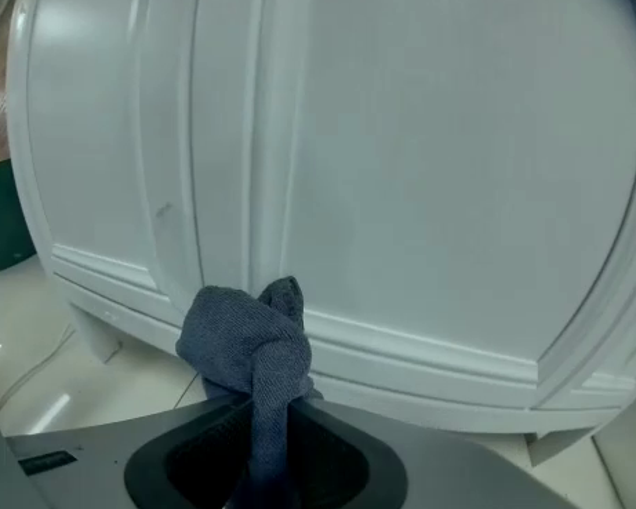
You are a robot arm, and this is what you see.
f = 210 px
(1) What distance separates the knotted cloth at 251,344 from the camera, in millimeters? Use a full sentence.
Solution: The knotted cloth at 251,344 sits 90 mm from the camera.
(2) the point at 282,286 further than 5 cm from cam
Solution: yep
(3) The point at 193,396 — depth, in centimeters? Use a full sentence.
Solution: From the lens, the point at 193,396 is about 27.5 cm away.
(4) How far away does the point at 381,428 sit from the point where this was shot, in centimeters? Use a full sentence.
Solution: The point at 381,428 is at a depth of 6.4 cm.
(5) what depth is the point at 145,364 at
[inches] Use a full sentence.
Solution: The point at 145,364 has a depth from the camera of 11.5 in.
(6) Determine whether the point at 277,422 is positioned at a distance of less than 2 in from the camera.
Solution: nope
